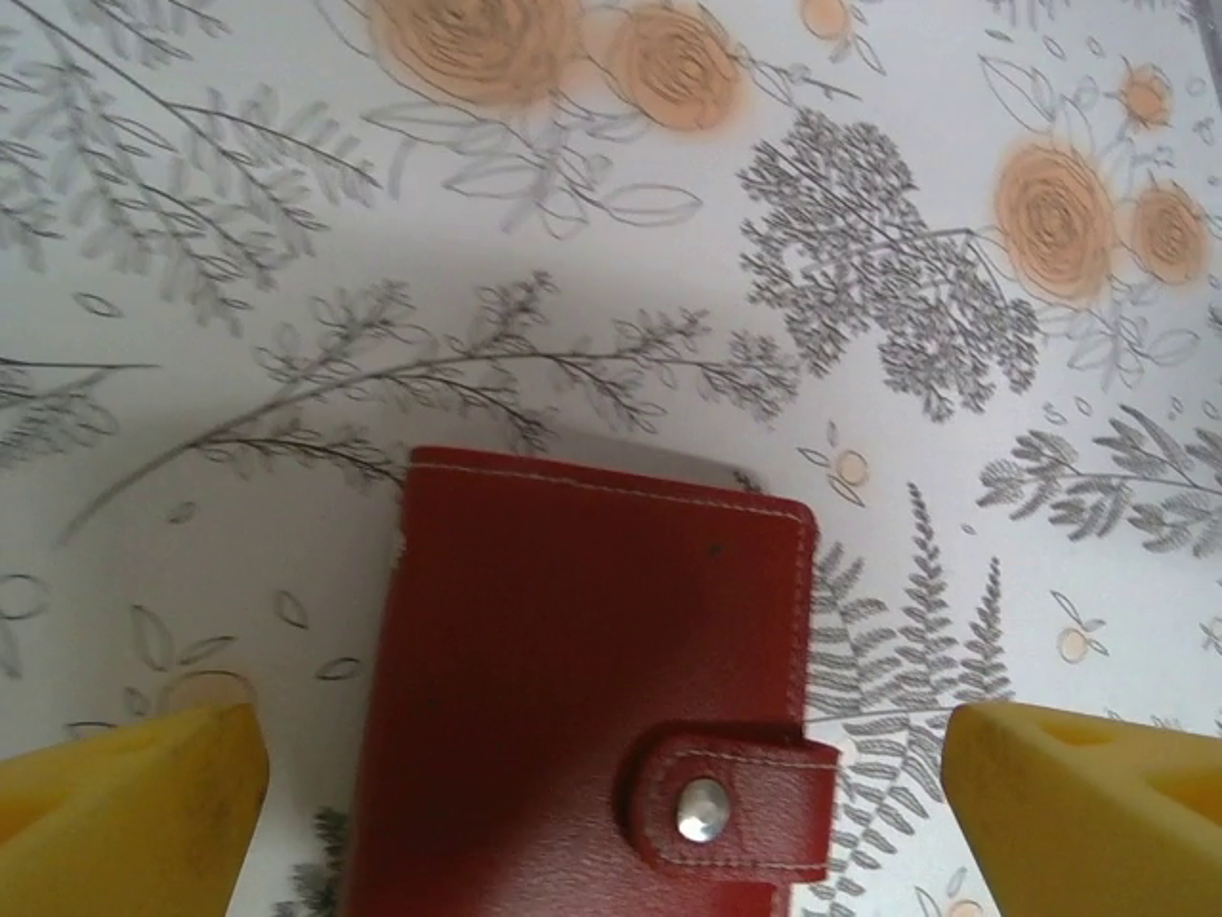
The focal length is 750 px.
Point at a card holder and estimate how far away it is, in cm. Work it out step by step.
Location: (590, 688)
Endpoints: (374, 680), (802, 723)
Size in the image = sqrt((802 - 374)^2 + (723 - 680)^2) = 430 px
Physical size ≈ 7.3 cm
Depth = focal length * physical size / size in the image = 750 * 7.3 / 430 = 12.7 cm
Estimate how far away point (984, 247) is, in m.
0.18
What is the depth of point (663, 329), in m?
0.14
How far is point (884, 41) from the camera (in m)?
0.17
